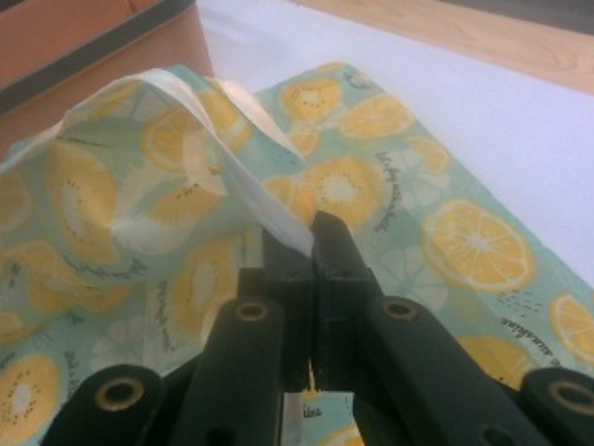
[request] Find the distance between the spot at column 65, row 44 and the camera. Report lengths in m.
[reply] About 0.434m from the camera.
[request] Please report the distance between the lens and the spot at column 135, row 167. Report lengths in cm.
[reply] 15.6cm.
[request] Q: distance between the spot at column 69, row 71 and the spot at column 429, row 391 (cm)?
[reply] Around 31.0cm, point to point.
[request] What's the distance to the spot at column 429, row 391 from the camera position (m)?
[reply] About 0.054m from the camera.
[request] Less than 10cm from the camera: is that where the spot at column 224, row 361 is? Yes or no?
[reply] yes
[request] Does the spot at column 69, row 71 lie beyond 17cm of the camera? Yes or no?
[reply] yes
